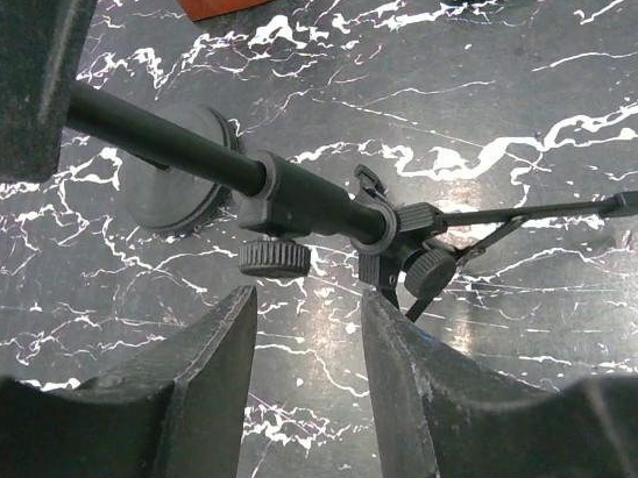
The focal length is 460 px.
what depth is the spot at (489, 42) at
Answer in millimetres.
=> around 304 millimetres
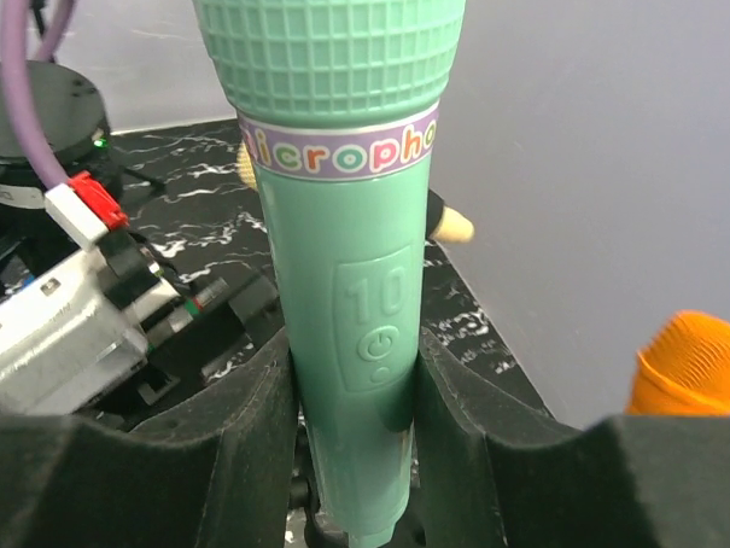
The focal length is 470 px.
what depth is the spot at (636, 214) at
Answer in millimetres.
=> around 529 millimetres
